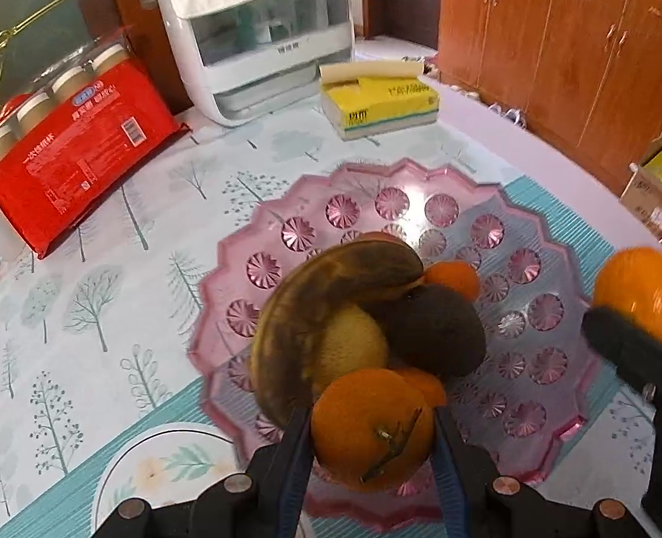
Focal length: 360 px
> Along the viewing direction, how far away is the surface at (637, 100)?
The depth is 1014 millimetres.
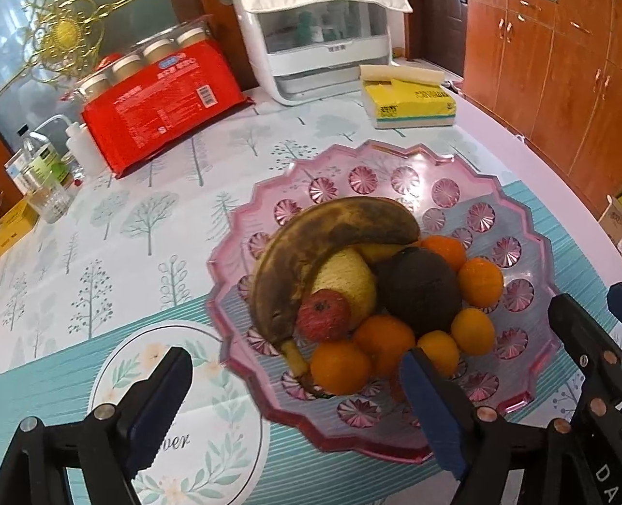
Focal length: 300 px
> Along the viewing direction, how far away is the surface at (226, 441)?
The depth is 199 millimetres.
